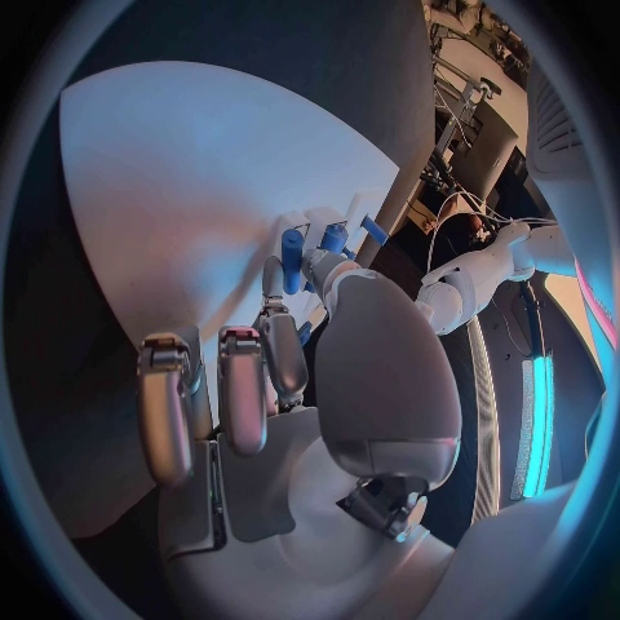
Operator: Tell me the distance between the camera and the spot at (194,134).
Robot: 4.7 centimeters
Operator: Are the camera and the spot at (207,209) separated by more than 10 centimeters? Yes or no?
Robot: No
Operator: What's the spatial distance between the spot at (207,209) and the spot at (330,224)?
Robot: 9.6 centimeters
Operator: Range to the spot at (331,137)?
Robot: 10.2 centimeters
